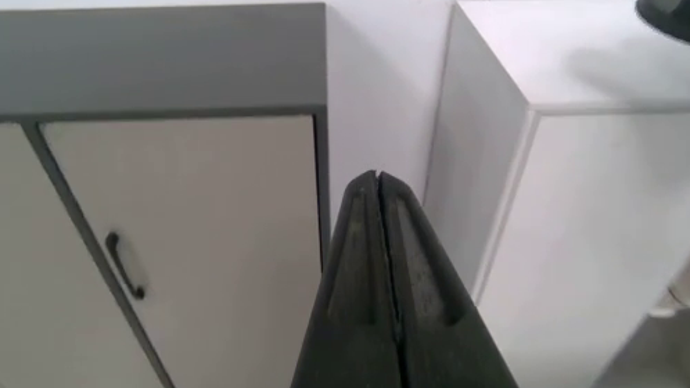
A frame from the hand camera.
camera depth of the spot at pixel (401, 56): 633 millimeters.
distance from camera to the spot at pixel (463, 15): 556 millimeters.
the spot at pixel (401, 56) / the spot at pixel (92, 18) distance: 381 millimeters.
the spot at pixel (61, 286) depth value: 511 millimeters.
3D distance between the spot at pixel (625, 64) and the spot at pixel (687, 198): 150 millimeters.
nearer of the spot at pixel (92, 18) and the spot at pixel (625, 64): The spot at pixel (625, 64).
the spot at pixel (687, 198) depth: 462 millimeters.
